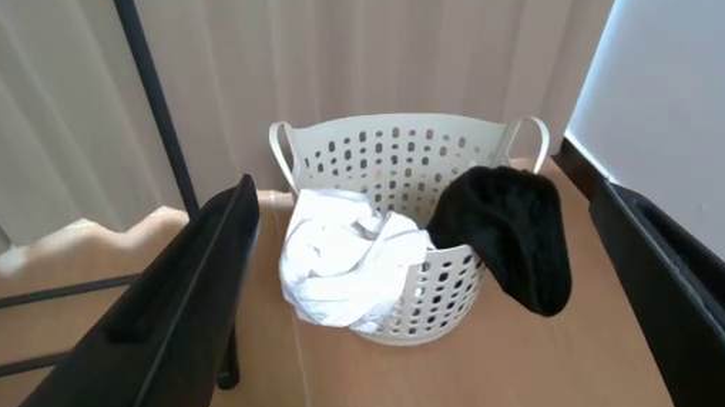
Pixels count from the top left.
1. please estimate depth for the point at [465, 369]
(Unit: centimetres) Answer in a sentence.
The point at [465, 369] appears at a camera distance of 88.2 centimetres.
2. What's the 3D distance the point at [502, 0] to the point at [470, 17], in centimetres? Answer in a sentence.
The vector from the point at [502, 0] to the point at [470, 17] has a length of 7.7 centimetres.
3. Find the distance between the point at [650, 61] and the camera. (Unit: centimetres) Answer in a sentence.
Looking through the camera, the point at [650, 61] is about 100.0 centimetres away.
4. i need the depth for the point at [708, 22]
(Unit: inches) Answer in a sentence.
The point at [708, 22] lies at roughly 33.7 inches from the camera.
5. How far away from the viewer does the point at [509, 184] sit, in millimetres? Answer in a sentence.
The z-distance from the camera to the point at [509, 184] is 689 millimetres.
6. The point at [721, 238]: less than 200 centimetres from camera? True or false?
true
